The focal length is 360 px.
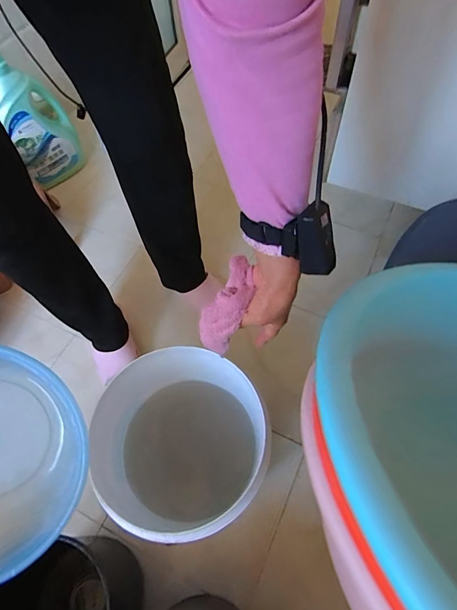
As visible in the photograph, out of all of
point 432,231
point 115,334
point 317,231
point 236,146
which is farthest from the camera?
point 115,334

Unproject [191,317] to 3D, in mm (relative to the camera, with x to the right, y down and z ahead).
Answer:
(-101, 34, 991)

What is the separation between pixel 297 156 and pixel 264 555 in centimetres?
67.8

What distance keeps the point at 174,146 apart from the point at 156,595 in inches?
29.82

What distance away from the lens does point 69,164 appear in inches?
45.74

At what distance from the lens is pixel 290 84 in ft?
0.890

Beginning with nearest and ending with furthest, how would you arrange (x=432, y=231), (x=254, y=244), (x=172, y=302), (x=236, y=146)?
(x=236, y=146)
(x=254, y=244)
(x=432, y=231)
(x=172, y=302)

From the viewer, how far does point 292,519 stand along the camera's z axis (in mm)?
673

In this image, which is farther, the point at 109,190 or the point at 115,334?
the point at 109,190

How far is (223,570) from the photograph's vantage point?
0.651m

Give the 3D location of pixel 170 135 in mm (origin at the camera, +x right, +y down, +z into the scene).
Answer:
(-92, -265, 568)

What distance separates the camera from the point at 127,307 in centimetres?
102.2

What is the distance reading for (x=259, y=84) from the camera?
26.7 centimetres

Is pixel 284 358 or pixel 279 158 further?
pixel 284 358

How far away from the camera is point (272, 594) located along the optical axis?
62.8 cm

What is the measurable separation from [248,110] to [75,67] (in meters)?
0.350

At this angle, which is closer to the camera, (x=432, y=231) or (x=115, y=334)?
(x=432, y=231)

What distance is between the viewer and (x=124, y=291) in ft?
3.380

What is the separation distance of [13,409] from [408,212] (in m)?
0.979

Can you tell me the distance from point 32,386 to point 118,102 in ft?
1.358

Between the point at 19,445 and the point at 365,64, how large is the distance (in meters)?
0.707

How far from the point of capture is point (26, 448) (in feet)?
1.577

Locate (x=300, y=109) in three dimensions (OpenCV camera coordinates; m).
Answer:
(0.057, -0.155, 0.287)
